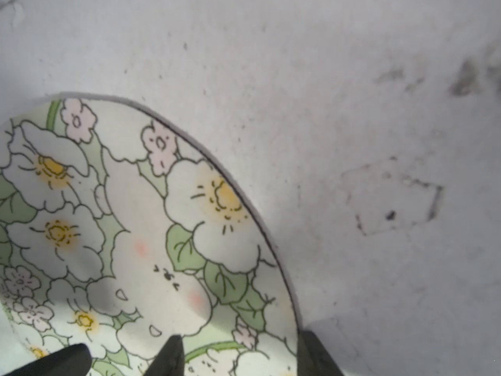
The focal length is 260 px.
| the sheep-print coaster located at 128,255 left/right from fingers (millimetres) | 47 left |
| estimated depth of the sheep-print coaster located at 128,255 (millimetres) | 110 |
